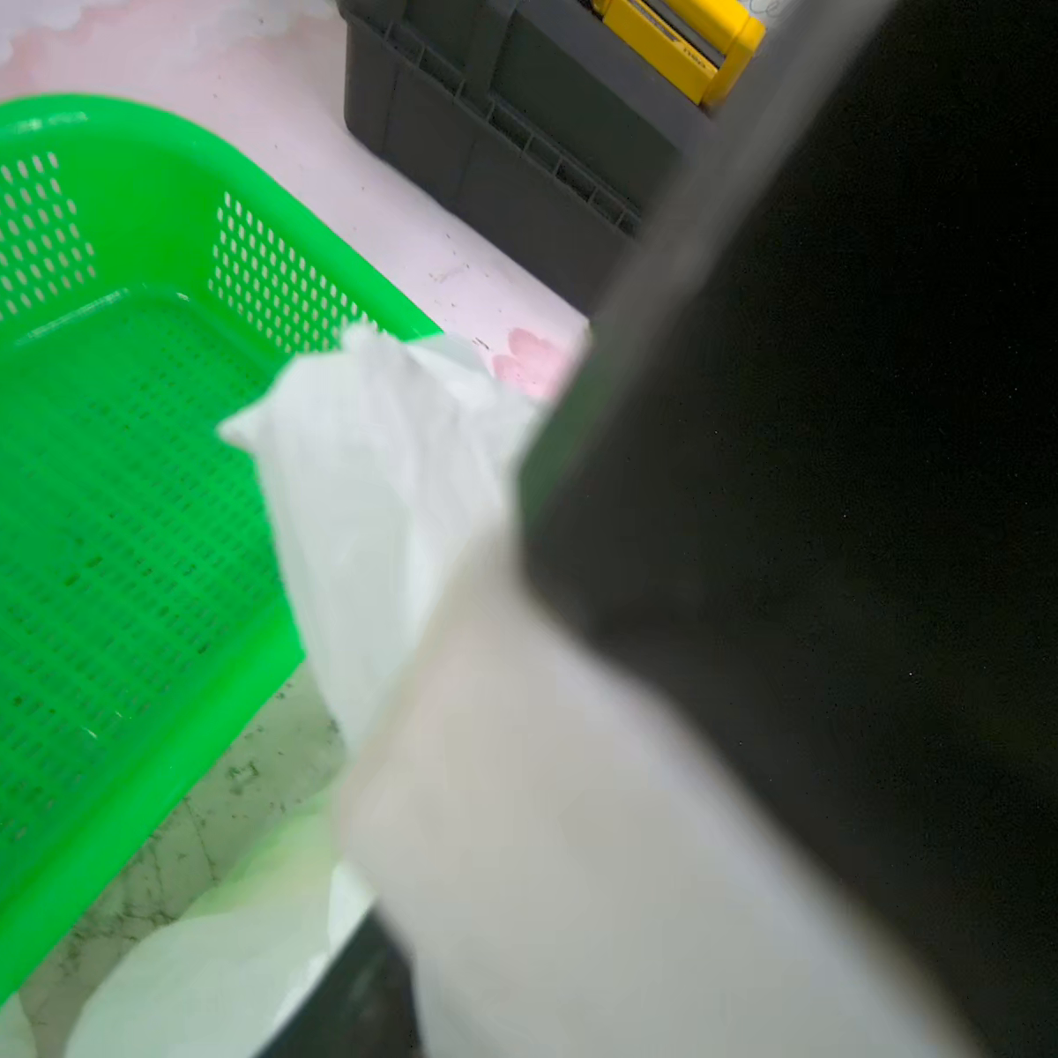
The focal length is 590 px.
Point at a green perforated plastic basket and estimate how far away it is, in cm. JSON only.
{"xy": [51, 280], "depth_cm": 32.4}
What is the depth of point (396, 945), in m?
0.067
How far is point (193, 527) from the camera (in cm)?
32.9
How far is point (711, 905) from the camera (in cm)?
6.7
